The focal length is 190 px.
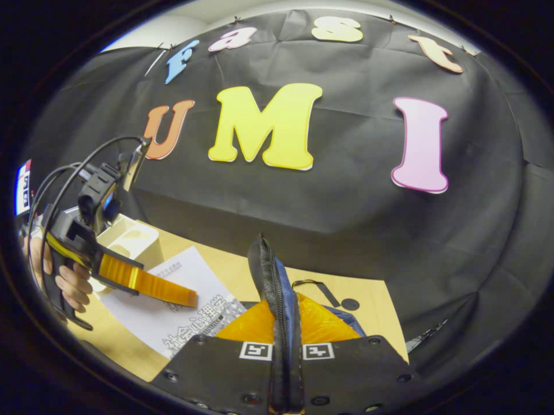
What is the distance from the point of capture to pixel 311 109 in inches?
17.46

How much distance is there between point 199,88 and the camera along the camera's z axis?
53.2 centimetres

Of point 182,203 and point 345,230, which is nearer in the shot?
point 345,230

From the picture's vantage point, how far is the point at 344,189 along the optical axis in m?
0.463

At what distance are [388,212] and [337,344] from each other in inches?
18.67

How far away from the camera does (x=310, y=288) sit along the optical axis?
0.510 meters

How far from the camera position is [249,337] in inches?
2.75

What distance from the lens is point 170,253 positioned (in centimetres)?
58.5

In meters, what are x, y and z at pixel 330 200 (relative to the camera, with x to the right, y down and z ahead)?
(0.146, -0.023, 0.483)

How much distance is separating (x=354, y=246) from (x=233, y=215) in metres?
0.398

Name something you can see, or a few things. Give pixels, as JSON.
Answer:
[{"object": "book", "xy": [167, 314]}]

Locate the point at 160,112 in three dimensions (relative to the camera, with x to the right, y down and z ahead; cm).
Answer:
(-54.1, -49.4, 59.8)

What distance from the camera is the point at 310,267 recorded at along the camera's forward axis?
58.7 centimetres

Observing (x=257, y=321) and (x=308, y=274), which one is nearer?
(x=257, y=321)

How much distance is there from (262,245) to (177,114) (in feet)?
2.455

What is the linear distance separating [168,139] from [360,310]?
96.5cm

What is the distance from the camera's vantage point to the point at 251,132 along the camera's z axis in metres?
0.513

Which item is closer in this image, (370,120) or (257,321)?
(257,321)
